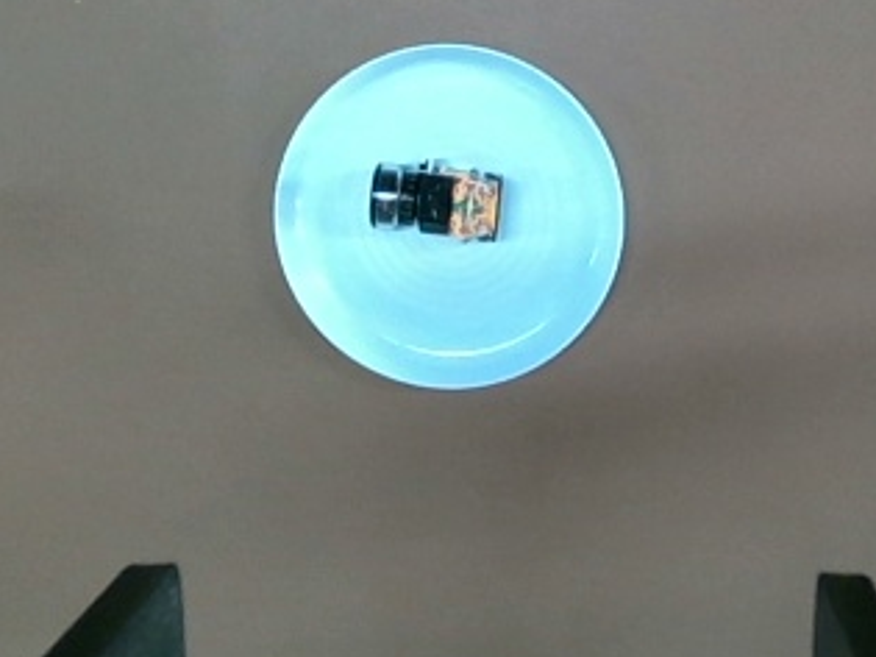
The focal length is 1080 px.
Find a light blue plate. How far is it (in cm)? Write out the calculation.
Location: (435, 313)
Edge pixels: (326, 93), (571, 340)
Size in pixels = √((571 − 326)² + (340 − 93)²) = 348 px
Actual size ≈ 18.4 cm
Distance = focal length × actual size ÷ size in pixels = 1080 × 18.4 ÷ 348 = 57.1 cm
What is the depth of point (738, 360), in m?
0.600
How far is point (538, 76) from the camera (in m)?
0.559
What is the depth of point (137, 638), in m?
0.134
